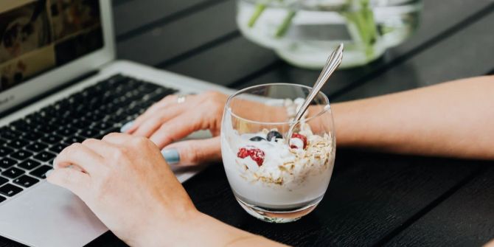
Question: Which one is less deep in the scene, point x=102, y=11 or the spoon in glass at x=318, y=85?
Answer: the spoon in glass at x=318, y=85

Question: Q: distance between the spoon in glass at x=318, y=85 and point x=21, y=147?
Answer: 27.0 cm

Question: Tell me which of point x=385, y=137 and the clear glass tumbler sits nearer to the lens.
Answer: the clear glass tumbler

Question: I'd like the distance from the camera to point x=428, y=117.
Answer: 98.9 cm

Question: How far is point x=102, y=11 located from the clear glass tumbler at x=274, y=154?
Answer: 36.5 cm

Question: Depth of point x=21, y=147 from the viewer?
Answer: 99.5 cm

